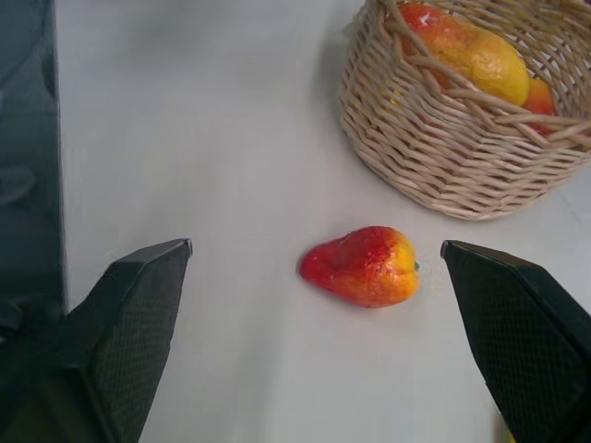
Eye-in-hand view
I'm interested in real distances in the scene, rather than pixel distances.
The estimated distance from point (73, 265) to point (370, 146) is 8.6 inches.
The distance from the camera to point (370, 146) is 11.1 inches.
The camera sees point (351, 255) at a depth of 8.3 inches.
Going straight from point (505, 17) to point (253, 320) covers 14.2 inches.
